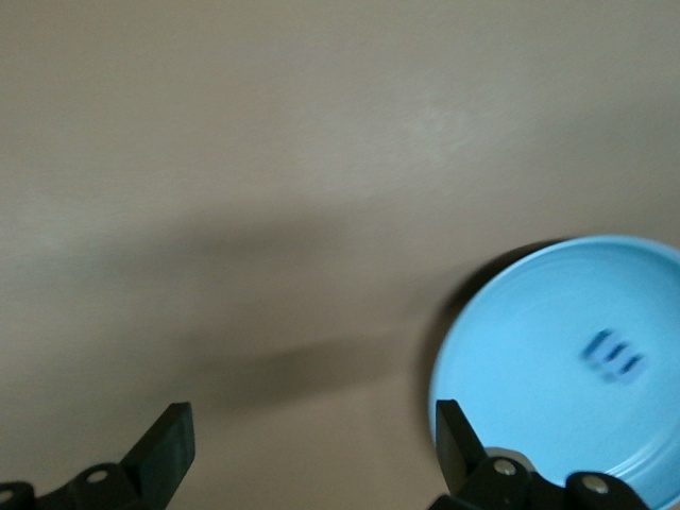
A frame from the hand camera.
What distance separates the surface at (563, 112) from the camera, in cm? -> It's roughly 24.8 cm from the lens.
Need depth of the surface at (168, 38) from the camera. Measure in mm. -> Around 234 mm.
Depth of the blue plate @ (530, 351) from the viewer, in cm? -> 26.6 cm, roughly.
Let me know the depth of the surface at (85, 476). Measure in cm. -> About 10.2 cm from the camera.
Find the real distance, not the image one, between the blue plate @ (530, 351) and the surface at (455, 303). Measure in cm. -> Roughly 5.9 cm.
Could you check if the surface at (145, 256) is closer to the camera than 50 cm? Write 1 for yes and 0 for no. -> 1
